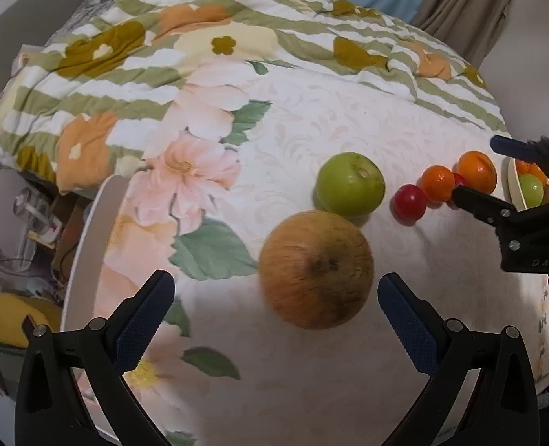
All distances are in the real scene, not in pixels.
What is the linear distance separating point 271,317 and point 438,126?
304mm

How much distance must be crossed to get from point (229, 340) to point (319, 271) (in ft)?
0.299

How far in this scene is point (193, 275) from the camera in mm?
172

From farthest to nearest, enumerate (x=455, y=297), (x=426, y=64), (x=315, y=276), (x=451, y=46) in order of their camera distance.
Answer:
(x=451, y=46), (x=426, y=64), (x=455, y=297), (x=315, y=276)

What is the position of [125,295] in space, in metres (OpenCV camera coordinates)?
(-0.118, 0.060, 0.160)

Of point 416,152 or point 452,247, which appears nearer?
point 452,247

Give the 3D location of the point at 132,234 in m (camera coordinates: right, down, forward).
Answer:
(-0.117, 0.011, 0.174)

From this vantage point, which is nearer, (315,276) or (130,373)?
(315,276)

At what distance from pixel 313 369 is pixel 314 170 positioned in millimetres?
166

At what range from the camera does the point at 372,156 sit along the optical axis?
220mm

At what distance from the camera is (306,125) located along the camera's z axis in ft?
0.740

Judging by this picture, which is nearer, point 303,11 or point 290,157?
point 290,157

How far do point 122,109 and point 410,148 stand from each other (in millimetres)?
593

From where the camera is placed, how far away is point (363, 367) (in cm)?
15.7

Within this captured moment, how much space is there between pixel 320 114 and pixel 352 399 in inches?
10.59

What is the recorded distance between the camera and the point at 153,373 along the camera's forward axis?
5.64 inches

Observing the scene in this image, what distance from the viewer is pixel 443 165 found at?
22.8cm

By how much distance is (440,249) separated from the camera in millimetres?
193

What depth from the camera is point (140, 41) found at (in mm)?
524

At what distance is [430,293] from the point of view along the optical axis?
17.9 cm

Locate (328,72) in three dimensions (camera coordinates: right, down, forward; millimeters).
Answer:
(141, -389, 528)

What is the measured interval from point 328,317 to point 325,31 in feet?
2.441

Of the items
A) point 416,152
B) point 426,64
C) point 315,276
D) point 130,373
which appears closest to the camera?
point 315,276
